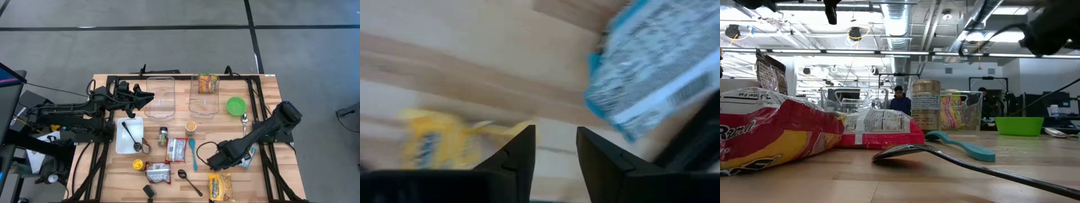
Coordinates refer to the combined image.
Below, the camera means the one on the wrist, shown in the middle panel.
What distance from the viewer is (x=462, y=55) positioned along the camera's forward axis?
0.463 feet

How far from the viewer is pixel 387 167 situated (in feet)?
0.625

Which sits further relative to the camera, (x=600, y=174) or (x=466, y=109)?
(x=466, y=109)

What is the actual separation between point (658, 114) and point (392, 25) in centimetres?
20.7

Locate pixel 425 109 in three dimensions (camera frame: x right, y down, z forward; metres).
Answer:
(-0.101, 0.007, 0.161)

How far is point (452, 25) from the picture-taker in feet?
0.424

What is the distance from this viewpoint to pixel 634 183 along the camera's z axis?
0.171 ft

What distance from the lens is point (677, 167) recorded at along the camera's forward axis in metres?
0.226

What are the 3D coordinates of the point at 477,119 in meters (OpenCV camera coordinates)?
(-0.059, 0.016, 0.174)

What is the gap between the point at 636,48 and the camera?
118 mm

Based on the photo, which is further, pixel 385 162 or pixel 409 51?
pixel 385 162

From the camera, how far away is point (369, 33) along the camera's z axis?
0.125 metres

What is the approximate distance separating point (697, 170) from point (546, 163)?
187 millimetres

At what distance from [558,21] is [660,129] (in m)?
0.177

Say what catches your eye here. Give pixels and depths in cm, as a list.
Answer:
- blue-and-white packet (652, 67): 12.1 cm

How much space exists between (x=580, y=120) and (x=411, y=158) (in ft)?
0.533

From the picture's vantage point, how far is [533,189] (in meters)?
0.246

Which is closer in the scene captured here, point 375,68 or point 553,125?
point 375,68
